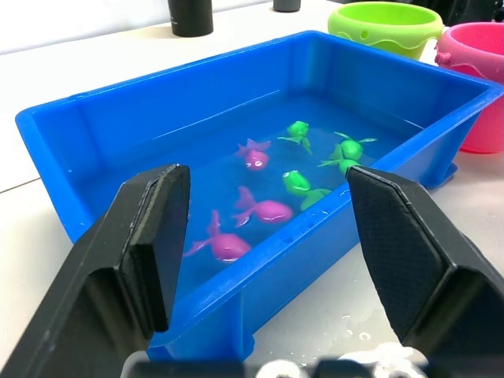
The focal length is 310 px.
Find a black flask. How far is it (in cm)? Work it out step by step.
Location: (190, 16)
Edge pixels: (170, 19), (212, 17)
Span in the image = √((212 - 170)² + (19 - 17)²) = 42 px
Physical span ≈ 8.1 cm
Distance from the camera = focal length × physical span / span in the image = 310 × 8.1 / 42 = 59.8 cm
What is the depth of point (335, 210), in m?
0.128
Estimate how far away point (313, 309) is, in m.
0.181
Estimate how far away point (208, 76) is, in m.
0.276
